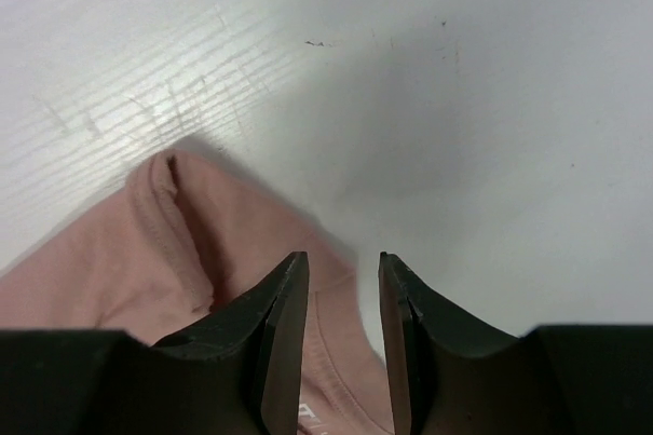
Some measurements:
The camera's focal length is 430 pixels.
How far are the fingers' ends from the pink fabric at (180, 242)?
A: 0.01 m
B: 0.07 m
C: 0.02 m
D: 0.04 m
B
